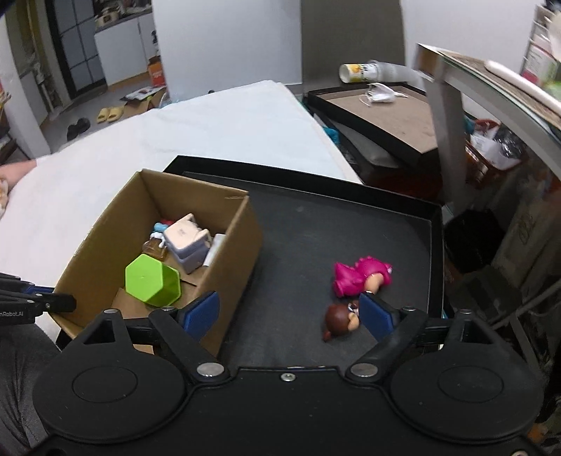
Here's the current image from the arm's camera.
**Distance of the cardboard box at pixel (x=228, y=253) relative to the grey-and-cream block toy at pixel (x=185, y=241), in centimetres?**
My estimate is 8 cm.

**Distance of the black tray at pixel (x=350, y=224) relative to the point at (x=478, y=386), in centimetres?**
My estimate is 31 cm.

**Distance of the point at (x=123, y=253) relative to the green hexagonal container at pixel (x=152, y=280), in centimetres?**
My estimate is 8 cm.

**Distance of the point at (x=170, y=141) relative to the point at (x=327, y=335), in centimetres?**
My estimate is 49 cm.

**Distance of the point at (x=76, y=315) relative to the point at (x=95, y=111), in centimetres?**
My estimate is 251 cm.

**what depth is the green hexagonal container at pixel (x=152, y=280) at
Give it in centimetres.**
24 cm or so.

